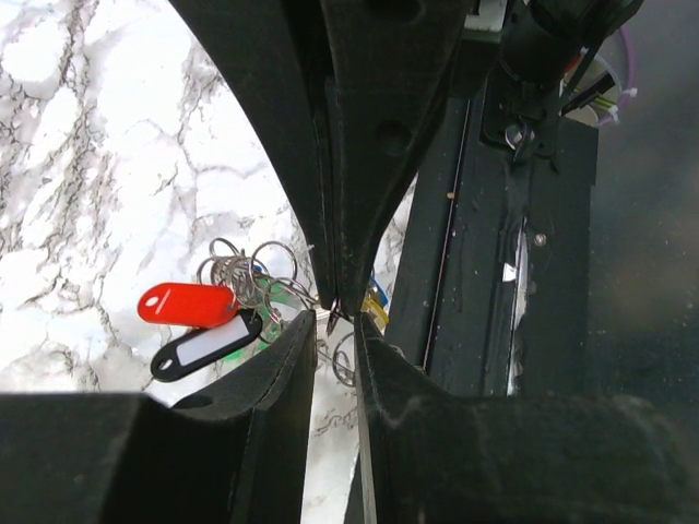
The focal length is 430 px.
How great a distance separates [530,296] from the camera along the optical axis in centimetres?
34.6

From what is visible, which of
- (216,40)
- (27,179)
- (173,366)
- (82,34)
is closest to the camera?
(216,40)

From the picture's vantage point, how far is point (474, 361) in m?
0.325

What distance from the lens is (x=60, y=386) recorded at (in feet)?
0.907

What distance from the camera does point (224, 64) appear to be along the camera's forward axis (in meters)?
0.081

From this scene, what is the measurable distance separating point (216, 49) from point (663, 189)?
45.7cm

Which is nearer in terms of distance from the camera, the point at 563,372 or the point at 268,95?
the point at 268,95

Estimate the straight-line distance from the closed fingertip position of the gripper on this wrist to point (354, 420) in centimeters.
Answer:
17.3

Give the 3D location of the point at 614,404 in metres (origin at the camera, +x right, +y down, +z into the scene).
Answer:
(0.021, 0.011, 0.034)

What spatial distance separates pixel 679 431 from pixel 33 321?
48.1cm

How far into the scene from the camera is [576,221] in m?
0.376

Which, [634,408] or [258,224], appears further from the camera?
[258,224]

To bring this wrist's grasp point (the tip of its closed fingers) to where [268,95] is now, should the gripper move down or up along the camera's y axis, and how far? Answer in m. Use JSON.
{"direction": "up", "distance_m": 0.053}

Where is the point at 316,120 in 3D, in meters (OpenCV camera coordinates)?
(-0.008, -0.031, 0.091)

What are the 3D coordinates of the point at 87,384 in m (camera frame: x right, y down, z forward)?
(-0.174, 0.078, 0.279)

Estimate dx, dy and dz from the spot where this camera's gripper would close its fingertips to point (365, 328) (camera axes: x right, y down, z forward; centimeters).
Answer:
(1.0, -0.1, -2.4)

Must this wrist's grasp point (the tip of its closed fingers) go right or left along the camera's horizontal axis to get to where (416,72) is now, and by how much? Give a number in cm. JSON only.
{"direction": "right", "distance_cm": 1.7}

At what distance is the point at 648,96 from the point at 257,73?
501 mm

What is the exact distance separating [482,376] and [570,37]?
11.20 inches

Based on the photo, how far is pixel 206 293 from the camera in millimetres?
193

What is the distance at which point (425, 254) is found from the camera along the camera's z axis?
34.9 centimetres

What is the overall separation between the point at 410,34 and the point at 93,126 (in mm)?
355

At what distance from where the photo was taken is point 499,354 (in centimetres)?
32.9

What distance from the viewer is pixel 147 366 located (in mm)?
289

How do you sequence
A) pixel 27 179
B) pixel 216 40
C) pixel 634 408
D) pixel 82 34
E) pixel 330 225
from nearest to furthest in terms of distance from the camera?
pixel 634 408 < pixel 216 40 < pixel 330 225 < pixel 27 179 < pixel 82 34

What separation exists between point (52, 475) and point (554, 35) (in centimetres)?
43.1

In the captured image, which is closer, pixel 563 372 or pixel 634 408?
pixel 634 408
